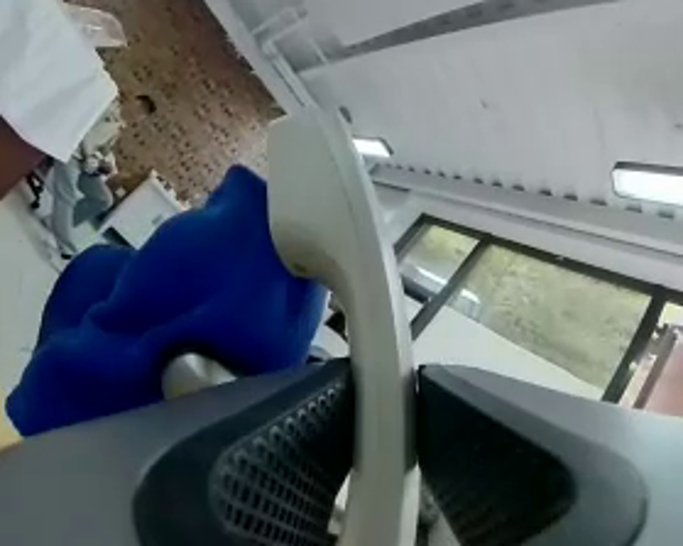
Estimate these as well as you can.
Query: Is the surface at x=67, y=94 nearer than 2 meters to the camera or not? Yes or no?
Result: yes
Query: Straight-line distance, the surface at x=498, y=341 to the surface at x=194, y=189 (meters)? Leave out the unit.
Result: 3.407
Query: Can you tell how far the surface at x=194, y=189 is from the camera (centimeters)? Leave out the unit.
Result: 394.2
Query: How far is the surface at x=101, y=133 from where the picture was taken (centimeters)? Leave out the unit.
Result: 232.9
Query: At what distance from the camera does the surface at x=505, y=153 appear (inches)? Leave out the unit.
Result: 104.3
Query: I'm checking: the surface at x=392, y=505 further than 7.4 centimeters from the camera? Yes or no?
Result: yes
